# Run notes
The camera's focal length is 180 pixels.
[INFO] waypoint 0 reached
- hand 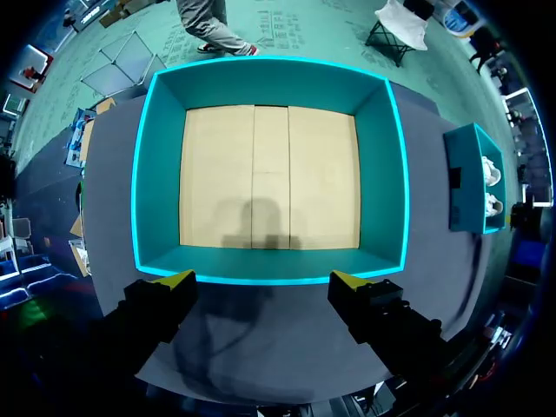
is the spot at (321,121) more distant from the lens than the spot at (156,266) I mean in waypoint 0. Yes
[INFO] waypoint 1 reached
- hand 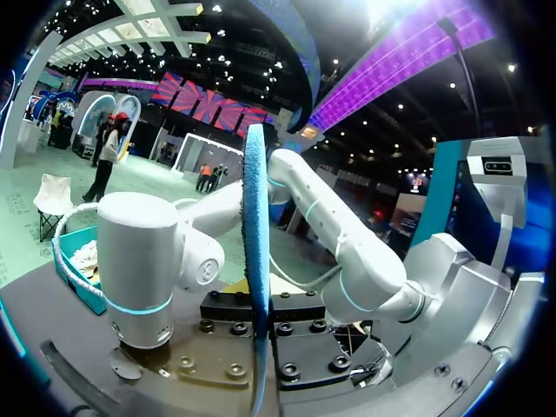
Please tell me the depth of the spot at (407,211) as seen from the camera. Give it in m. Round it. About 4.17 m
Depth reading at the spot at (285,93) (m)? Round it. About 5.56 m
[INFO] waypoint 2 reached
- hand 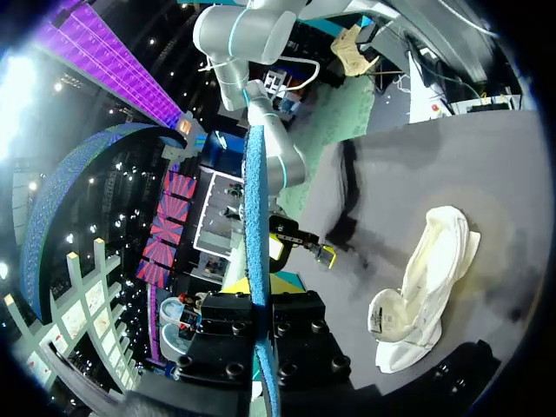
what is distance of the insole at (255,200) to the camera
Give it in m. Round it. About 0.07 m
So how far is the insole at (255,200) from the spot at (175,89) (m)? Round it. About 6.98 m
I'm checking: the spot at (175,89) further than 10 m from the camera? No
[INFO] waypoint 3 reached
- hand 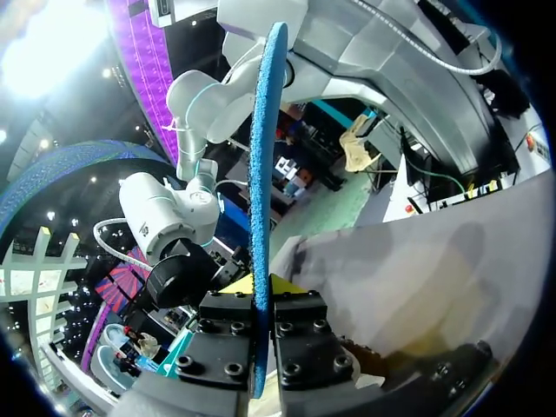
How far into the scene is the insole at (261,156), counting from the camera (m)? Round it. About 0.07 m
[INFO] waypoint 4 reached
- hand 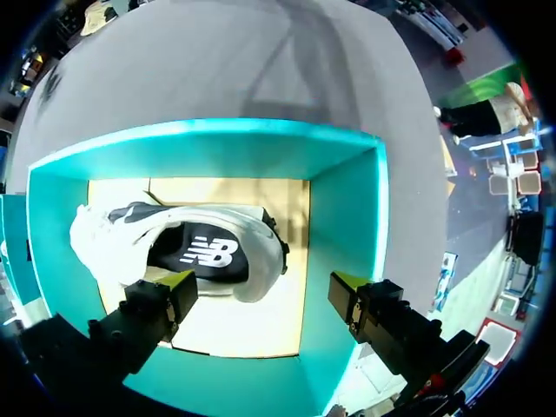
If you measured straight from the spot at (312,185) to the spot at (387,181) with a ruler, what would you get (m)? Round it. About 0.13 m
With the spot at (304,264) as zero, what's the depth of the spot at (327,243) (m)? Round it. About -0.06 m
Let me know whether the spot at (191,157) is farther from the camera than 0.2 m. No
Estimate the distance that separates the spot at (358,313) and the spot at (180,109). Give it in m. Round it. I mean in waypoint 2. About 7.37 m
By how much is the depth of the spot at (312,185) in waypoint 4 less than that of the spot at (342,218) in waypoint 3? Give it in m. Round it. 2.11 m
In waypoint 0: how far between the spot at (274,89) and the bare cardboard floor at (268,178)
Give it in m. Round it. About 0.16 m
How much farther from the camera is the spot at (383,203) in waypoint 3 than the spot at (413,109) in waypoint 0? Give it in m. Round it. 1.30 m
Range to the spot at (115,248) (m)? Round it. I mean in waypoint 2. About 4.46 m
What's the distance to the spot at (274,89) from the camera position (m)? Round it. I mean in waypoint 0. About 0.27 m
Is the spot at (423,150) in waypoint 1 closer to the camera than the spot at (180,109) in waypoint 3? No
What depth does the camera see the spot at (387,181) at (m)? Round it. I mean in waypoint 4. About 0.10 m
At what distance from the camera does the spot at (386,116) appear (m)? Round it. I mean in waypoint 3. About 0.75 m
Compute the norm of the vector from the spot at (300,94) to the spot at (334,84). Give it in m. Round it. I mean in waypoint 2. About 2.56 m
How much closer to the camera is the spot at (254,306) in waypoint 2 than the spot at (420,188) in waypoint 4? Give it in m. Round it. 0.18 m
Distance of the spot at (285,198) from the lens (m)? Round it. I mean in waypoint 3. About 6.15 m
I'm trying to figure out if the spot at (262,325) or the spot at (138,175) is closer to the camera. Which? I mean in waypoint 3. The spot at (262,325)
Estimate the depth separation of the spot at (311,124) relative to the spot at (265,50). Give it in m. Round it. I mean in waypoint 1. About 2.65 m
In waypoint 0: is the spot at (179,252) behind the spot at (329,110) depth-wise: No
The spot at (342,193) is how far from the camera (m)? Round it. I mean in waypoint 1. About 6.40 m
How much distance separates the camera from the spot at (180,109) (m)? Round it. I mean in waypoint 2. About 5.50 m
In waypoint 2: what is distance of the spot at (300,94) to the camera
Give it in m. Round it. About 5.02 m
